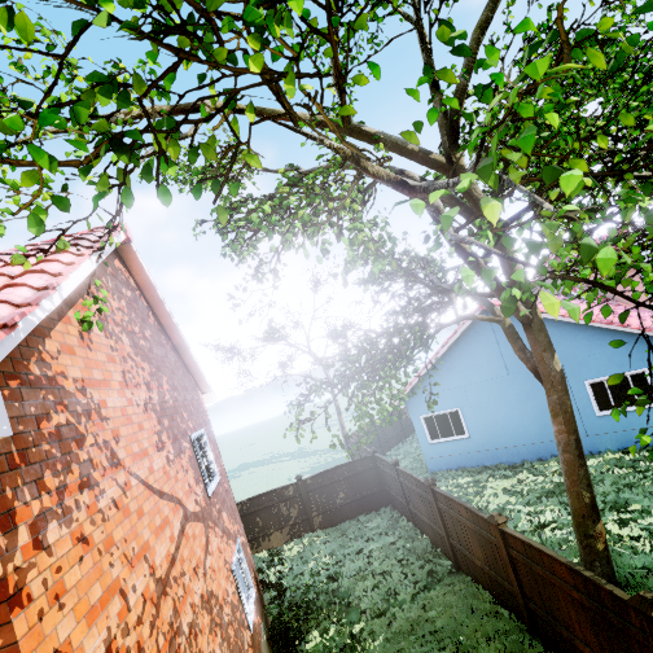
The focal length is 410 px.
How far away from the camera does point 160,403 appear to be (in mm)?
7333

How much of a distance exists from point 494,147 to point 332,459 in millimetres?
30958

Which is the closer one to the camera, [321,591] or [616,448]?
[321,591]

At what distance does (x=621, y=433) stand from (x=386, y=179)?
16056 millimetres

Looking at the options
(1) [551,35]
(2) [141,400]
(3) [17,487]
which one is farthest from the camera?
(2) [141,400]

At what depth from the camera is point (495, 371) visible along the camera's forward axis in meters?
17.7

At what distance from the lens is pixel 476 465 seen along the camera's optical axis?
18428 millimetres

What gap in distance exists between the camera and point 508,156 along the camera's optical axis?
1.98 m

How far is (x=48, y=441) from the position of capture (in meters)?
3.44

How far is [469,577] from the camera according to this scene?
396 inches

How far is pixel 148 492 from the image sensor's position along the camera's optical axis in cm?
528

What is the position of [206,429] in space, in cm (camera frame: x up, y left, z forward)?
(-286, 328, 1115)

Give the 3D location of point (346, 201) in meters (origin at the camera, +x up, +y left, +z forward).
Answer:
(1.81, -0.30, 6.26)

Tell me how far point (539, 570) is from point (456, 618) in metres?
3.07

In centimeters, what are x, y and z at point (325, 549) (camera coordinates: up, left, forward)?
(-820, 2, 1456)

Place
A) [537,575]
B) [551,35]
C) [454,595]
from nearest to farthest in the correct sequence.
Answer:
[551,35], [537,575], [454,595]

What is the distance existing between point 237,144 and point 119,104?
74 cm

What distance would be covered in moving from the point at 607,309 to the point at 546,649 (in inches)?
293

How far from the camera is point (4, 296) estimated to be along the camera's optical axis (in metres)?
3.32

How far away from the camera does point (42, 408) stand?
3517 mm

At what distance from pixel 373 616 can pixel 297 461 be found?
24793mm

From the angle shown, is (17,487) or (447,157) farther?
(447,157)

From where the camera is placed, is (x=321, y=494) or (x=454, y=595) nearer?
(x=454, y=595)
